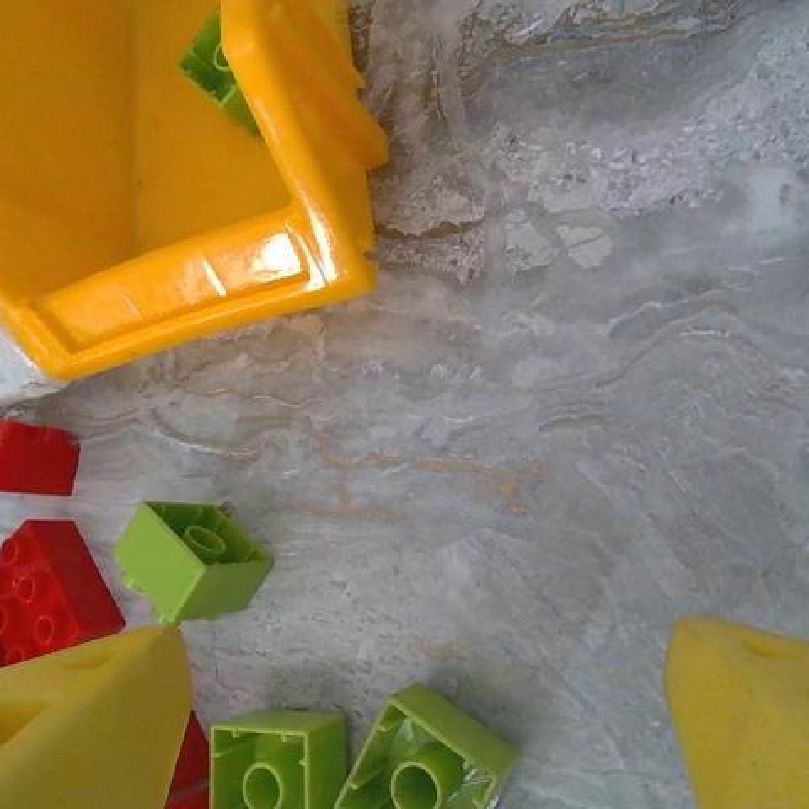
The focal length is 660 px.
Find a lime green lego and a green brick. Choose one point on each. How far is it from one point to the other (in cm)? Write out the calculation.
Lime green lego: pixel (184, 555), depth ≈ 18.2 cm
Green brick: pixel (277, 759), depth ≈ 17.3 cm
Difference in the image plane ≈ 5.9 cm
Depth difference = 18.2 − 17.3 = 0.9 cm
Distance = √(difference in the image plane² + depth difference²) = √(5.9² + 0.9²) = 6.0 cm
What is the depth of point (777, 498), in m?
0.154
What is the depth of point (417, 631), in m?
0.184
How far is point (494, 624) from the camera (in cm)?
17.6
